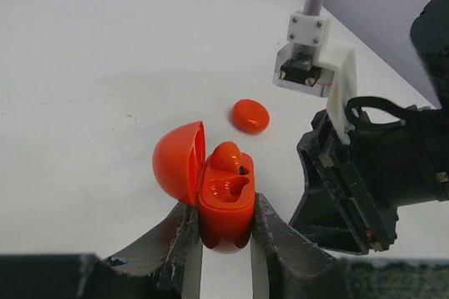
width (the red disc @ 249,114) = 49 mm
the red disc @ 249,114 camera depth = 400 mm
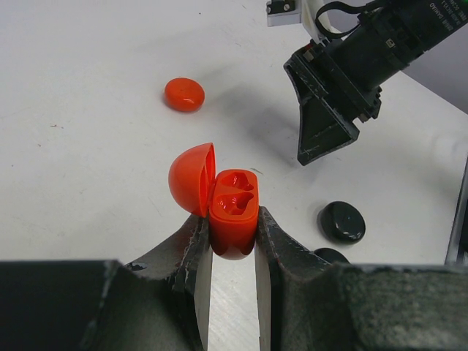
the red charging case @ 227,197 camera depth = 127 mm
